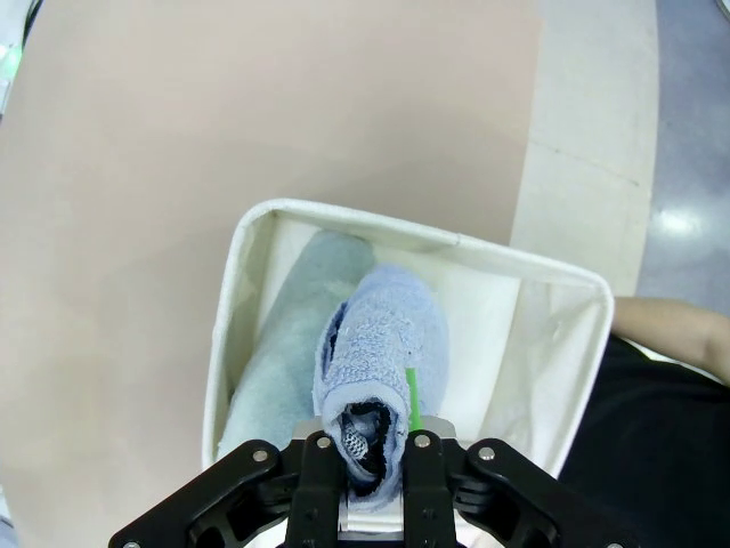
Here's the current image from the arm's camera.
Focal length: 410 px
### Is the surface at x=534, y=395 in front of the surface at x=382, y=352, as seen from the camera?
No.

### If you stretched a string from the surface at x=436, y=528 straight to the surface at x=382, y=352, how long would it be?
0.063 meters.

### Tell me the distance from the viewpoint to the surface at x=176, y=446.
0.393 meters.

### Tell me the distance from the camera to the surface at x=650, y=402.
0.362 meters.

